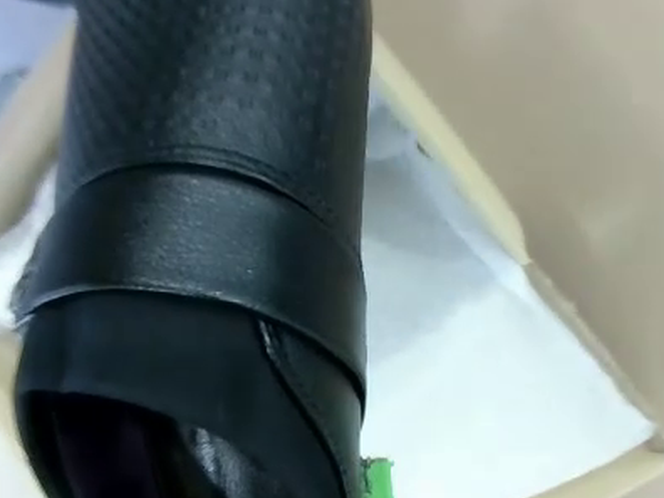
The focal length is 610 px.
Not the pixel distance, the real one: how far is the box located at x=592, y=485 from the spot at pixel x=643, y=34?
About 30.2 centimetres
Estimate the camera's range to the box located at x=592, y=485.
About 37.8 centimetres
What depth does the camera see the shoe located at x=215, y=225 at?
About 9.3 centimetres
